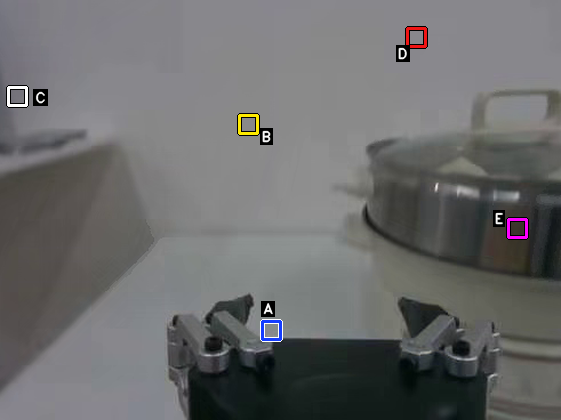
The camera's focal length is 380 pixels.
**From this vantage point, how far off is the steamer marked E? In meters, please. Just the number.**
0.265

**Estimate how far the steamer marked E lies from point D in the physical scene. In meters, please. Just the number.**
0.511

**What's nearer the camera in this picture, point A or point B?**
point A

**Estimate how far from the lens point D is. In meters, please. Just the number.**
0.654

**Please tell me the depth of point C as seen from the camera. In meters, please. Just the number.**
0.767

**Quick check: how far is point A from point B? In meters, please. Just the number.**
0.409

